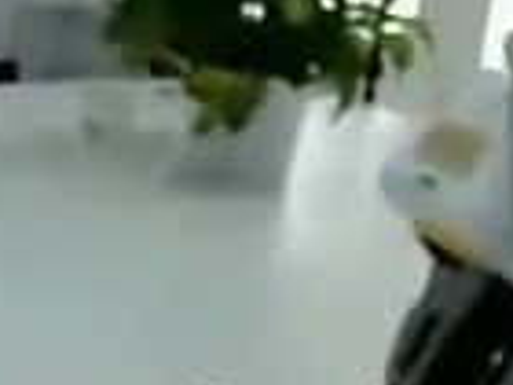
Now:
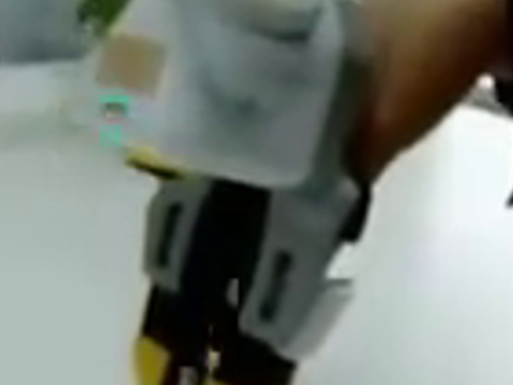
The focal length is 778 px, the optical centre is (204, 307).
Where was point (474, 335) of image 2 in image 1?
hidden
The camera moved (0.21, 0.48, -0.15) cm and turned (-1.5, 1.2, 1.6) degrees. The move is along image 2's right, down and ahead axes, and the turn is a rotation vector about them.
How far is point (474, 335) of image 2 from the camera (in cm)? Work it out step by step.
Match in image 1: hidden, so can't triangulate
Depth ≈ 51.2 cm
